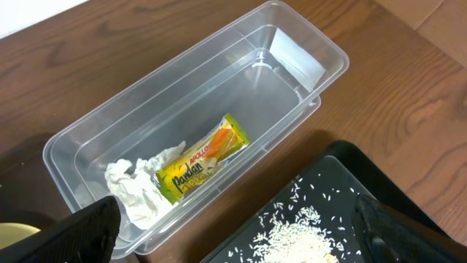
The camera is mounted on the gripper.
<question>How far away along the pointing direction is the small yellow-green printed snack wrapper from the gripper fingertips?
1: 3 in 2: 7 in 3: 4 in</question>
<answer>2</answer>
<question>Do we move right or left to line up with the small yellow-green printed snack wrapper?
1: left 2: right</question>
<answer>1</answer>
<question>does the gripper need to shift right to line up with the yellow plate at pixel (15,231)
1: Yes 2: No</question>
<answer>2</answer>
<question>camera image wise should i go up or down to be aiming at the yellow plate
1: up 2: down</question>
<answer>2</answer>
